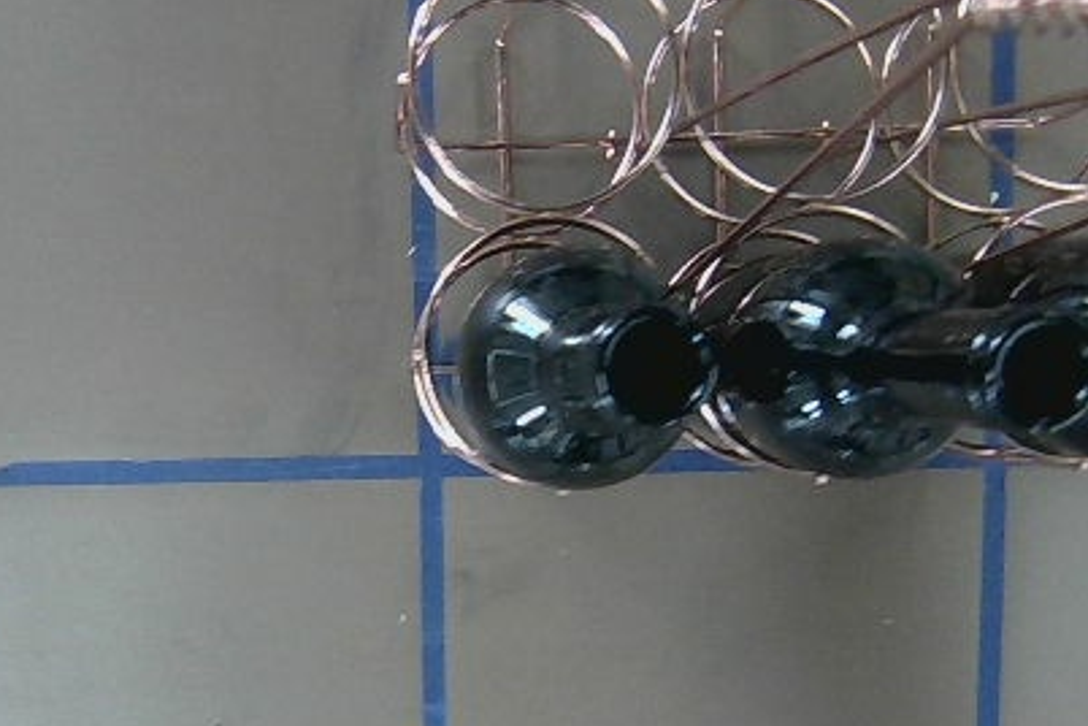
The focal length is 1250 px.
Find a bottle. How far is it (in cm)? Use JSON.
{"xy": [588, 367], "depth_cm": 27.2}
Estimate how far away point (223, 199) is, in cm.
50.7
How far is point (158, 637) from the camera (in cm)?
52.6
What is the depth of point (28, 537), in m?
0.521
